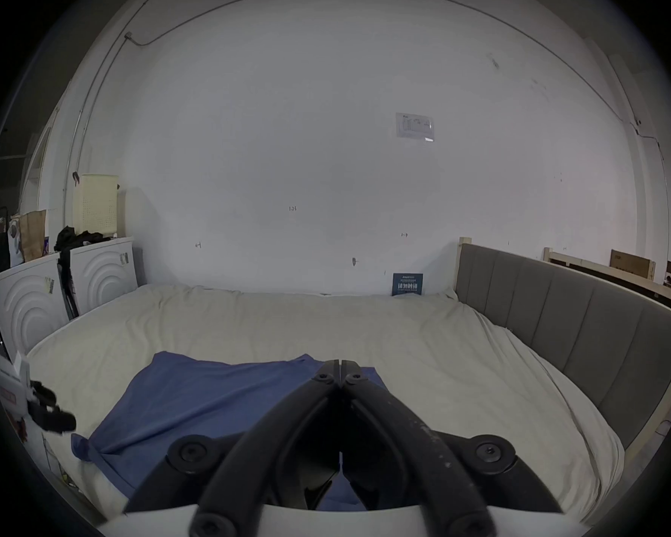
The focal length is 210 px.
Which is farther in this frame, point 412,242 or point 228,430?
point 412,242

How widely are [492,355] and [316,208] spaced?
102.9cm

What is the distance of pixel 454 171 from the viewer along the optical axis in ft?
3.371

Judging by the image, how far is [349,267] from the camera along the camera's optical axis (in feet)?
3.851

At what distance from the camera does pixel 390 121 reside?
992mm

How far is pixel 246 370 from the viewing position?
492 millimetres

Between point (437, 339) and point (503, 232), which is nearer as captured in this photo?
point (437, 339)

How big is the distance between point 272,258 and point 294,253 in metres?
0.136

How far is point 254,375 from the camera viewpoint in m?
0.476

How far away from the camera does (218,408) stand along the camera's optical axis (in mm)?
358

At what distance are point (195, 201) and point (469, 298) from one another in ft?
5.444

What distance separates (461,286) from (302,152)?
3.668 feet

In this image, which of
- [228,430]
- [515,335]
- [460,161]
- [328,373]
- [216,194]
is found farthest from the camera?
[216,194]

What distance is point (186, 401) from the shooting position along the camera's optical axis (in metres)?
0.352

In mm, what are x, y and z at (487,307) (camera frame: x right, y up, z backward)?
(630, -161, -736)

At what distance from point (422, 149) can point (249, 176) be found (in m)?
0.989

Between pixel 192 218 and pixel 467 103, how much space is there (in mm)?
1909

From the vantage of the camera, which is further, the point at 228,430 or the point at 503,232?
the point at 503,232

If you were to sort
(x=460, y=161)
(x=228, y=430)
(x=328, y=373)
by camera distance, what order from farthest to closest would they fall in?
(x=460, y=161), (x=228, y=430), (x=328, y=373)

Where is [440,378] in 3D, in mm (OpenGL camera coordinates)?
(265, -282, -458)

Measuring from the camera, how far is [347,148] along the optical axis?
40.94 inches

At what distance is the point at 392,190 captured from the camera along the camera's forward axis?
3.531 ft

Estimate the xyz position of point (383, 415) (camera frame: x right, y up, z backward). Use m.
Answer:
(0.016, -0.050, -0.060)
